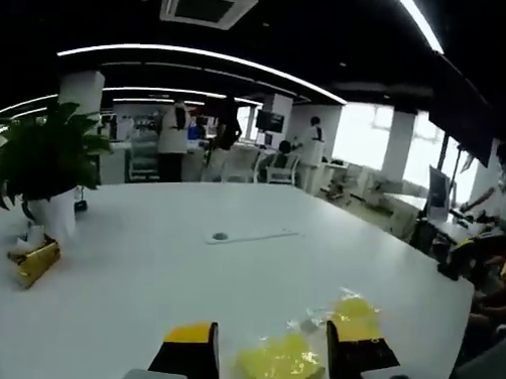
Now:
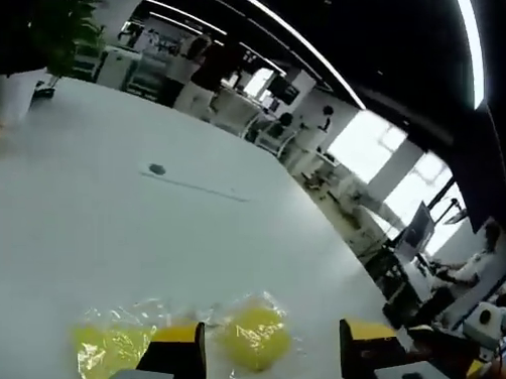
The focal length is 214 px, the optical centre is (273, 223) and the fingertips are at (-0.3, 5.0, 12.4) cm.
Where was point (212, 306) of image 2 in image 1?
[315, 310]
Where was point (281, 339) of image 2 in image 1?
[370, 315]
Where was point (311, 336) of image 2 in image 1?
[389, 307]
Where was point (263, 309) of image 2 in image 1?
[348, 299]
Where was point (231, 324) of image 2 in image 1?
[333, 316]
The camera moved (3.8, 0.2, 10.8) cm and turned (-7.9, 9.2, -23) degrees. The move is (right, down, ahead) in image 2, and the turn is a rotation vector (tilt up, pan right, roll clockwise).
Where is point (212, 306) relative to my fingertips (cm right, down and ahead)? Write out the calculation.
In image 1: (315, 310)
Lens distortion: too large to triangulate
Estimated depth ≈ 26.1 cm
Right of the camera ≈ -8.1 cm
Down from the camera ≈ 11.0 cm
From the fingertips = (right, down, depth) - fingertips = (-8.1, 11.0, 26.1) - (-0.3, 5.0, 12.4) = (-7.8, 6.0, 13.7) cm
Between the fingers? no
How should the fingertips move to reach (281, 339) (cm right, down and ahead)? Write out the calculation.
In image 1: (370, 315)
Lens distortion: too large to triangulate
Estimated depth ≈ 24.0 cm
Right of the camera ≈ 1.0 cm
Down from the camera ≈ 14.4 cm
From the fingertips = (right, down, depth) - fingertips = (1.0, 14.4, 24.0) - (-0.3, 5.0, 12.4) = (1.3, 9.4, 11.6) cm
Between the fingers? no
